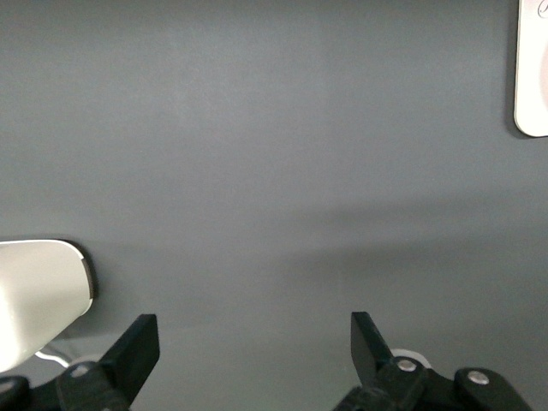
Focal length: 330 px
How far off is the spot at (281, 371) from whoever took this picture, in inches?
=> 22.7 in
Is distance camera to the spot at (360, 17) smaller than 9 in?
=> no
The spot at (361, 331) or the spot at (439, 308): which one is farther away from the camera?
=> the spot at (439, 308)
distance the spot at (240, 304) and the spot at (361, 331)
Use inches.
=> 17.5 in
What distance is the spot at (303, 294) from the camera at, in inches?
=> 21.4 in
